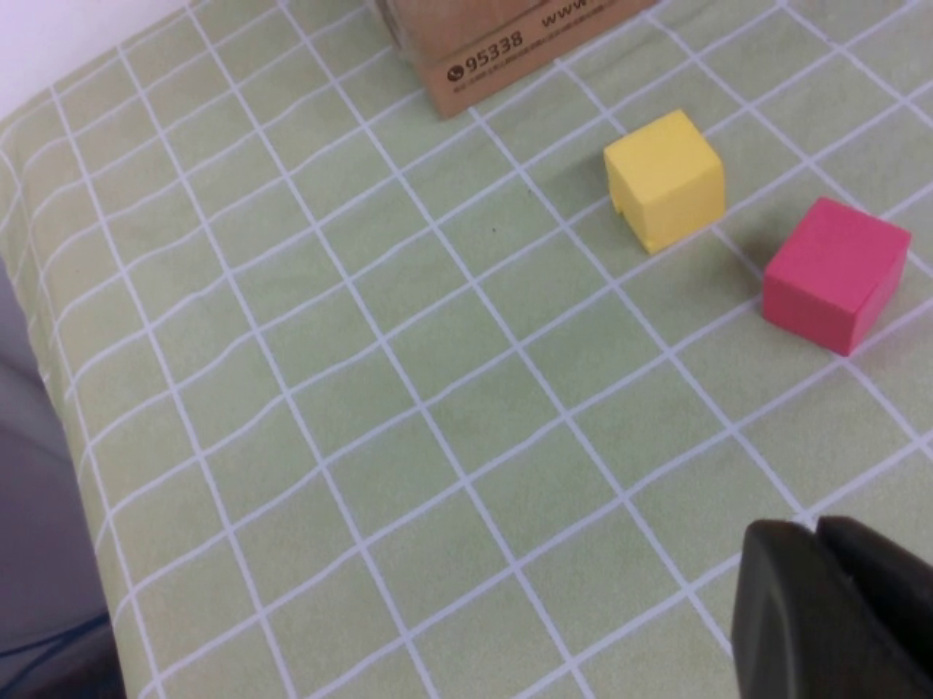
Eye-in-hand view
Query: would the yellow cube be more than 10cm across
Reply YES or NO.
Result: NO.
